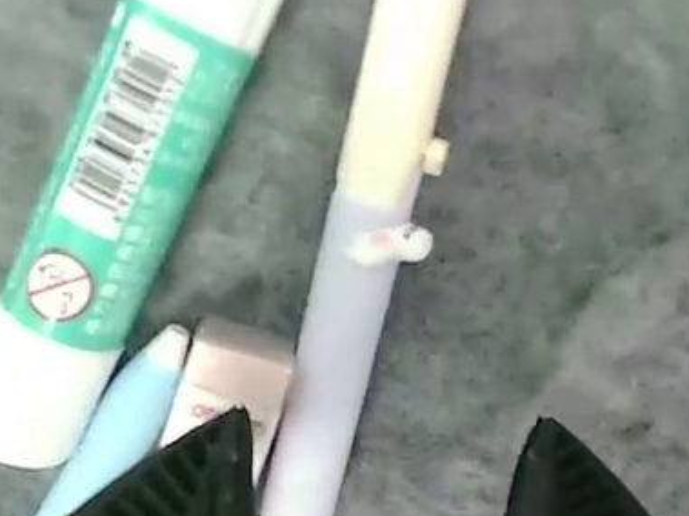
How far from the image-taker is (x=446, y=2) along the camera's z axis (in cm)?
12.2

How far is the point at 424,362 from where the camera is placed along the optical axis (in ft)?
0.457

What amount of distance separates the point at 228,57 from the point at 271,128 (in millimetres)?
16

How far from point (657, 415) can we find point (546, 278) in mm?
32

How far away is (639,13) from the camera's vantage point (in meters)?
0.128

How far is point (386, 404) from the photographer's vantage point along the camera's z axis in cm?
14.1

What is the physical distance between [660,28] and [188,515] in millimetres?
99

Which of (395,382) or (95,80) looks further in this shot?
(395,382)

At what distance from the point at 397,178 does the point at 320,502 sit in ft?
0.183

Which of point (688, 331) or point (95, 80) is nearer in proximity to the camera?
point (95, 80)

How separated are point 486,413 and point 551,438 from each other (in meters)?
0.023

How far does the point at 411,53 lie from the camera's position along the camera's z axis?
0.405 ft

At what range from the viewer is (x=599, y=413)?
0.141 m

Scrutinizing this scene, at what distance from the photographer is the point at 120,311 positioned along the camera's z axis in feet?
0.410

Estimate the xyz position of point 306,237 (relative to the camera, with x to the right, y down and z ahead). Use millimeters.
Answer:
(-6, -3, 135)

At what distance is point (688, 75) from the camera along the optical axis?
0.130 meters

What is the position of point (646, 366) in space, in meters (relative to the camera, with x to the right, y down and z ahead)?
(0.051, 0.018, 0.140)

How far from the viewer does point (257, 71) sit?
0.129 meters

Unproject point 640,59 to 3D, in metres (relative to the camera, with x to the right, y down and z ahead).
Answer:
(0.045, -0.030, 0.129)
